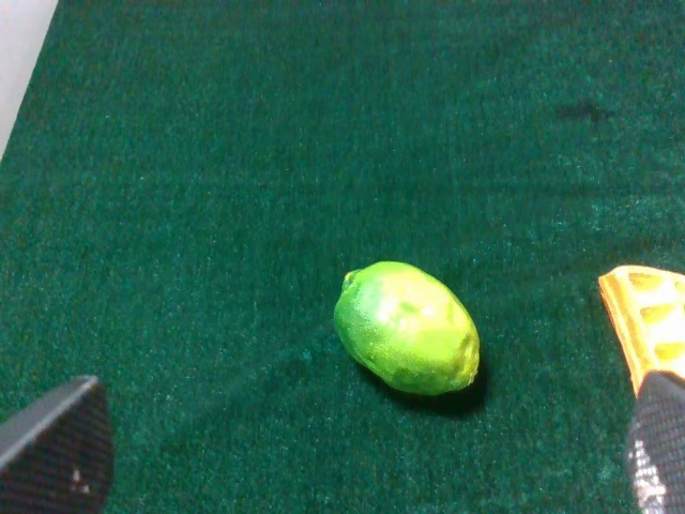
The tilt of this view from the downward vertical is 32 degrees.
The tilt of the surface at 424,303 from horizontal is 10 degrees.
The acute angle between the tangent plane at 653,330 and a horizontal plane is 6 degrees.
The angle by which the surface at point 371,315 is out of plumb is 66 degrees.
